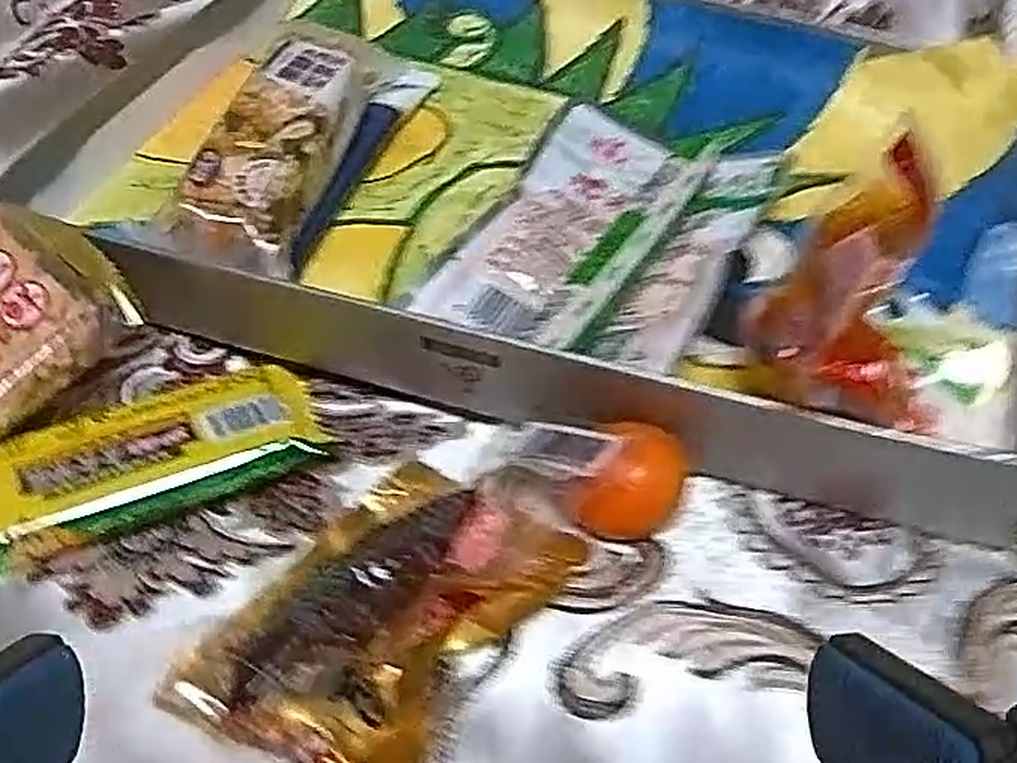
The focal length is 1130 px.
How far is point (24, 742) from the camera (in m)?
0.109
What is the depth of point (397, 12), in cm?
52.2
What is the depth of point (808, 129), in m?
0.459
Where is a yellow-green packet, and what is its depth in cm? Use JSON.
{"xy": [149, 473], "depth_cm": 30.2}
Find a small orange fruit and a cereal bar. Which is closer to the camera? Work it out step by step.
Small orange fruit: at (637, 476), depth ~ 29.0 cm
Cereal bar: at (269, 150), depth ~ 37.5 cm
Compare the depths: 29.0 < 37.5
Closer: small orange fruit
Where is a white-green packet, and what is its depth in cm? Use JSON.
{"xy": [585, 241], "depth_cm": 37.8}
